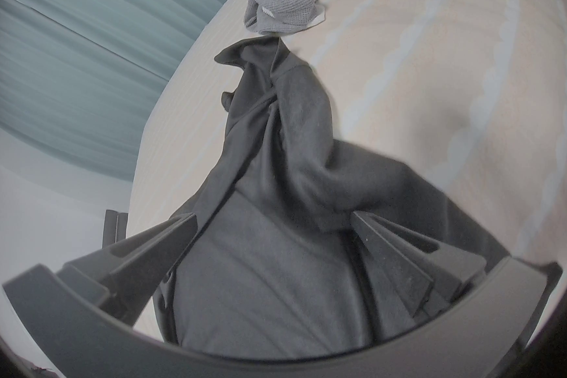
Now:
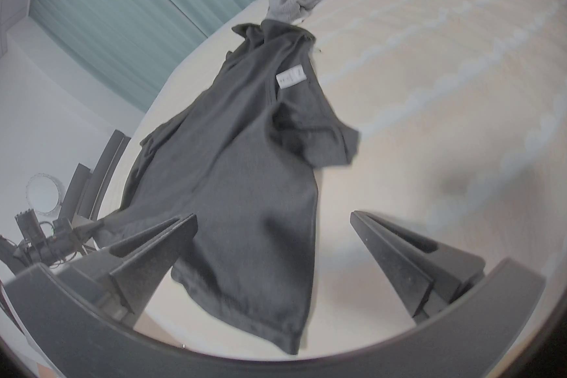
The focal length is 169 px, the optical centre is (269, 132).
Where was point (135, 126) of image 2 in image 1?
[127, 199]
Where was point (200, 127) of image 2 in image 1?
[252, 247]
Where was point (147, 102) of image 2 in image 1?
[130, 170]
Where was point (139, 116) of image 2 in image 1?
[127, 187]
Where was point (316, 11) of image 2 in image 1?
[333, 2]
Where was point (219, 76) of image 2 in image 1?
[235, 141]
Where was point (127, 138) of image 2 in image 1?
[123, 214]
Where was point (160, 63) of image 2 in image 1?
[129, 125]
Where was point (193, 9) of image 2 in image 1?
[145, 57]
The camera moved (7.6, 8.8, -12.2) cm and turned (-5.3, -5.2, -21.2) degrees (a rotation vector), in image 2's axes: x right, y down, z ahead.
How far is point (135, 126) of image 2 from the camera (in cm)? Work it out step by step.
Match in image 1: (127, 199)
Lens distortion: too large to triangulate
Estimated depth ~ 206.5 cm
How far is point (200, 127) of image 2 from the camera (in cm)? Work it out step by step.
Match in image 1: (252, 247)
Lens distortion: too large to triangulate
Estimated depth ~ 26.6 cm
